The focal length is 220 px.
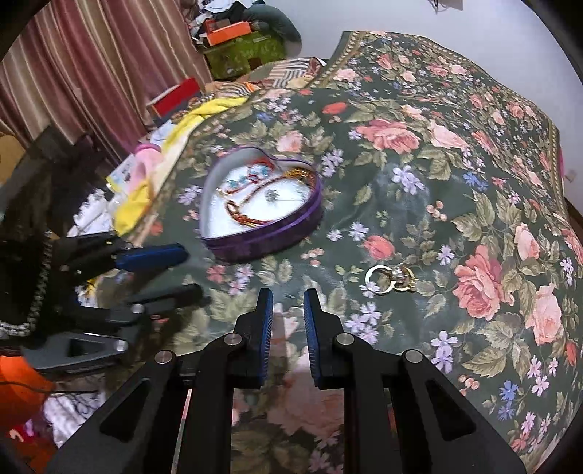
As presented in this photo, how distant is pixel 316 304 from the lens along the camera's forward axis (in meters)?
0.103

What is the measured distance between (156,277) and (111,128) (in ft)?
5.349

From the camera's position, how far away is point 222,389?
0.176ft

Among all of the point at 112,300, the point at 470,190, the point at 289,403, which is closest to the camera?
the point at 289,403

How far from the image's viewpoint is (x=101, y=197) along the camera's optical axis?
628 millimetres

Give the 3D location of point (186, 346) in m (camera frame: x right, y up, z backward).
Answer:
(-0.071, -0.077, -0.140)

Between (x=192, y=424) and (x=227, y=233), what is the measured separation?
132mm

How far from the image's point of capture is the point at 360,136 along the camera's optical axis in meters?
0.189

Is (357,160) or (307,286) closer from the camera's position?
(307,286)

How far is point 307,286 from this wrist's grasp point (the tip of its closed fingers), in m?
0.031

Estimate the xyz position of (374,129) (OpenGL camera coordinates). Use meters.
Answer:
(0.089, 0.111, -0.191)

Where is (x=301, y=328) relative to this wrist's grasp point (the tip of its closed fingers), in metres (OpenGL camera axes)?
(0.010, -0.021, -0.012)

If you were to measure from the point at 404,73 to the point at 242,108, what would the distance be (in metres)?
0.445

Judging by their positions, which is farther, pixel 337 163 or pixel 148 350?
pixel 337 163

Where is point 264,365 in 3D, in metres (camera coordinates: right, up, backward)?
(-0.007, -0.045, -0.073)

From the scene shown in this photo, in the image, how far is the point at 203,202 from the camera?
0.569ft

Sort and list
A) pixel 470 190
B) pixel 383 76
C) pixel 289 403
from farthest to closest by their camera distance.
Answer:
pixel 383 76
pixel 470 190
pixel 289 403

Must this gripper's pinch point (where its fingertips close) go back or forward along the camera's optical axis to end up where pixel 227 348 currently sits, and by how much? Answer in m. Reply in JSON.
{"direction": "back", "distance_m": 0.057}

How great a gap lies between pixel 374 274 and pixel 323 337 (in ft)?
0.283

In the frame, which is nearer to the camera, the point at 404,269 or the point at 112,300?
the point at 404,269

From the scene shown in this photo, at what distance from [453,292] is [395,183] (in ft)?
0.319

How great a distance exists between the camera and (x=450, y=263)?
0.445 feet

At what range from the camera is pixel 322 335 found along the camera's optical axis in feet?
0.273

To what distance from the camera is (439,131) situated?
7.14 inches

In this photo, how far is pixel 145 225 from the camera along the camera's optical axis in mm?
268

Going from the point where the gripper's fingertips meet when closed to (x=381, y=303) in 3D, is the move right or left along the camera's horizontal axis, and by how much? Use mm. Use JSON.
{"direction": "right", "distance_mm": 65}
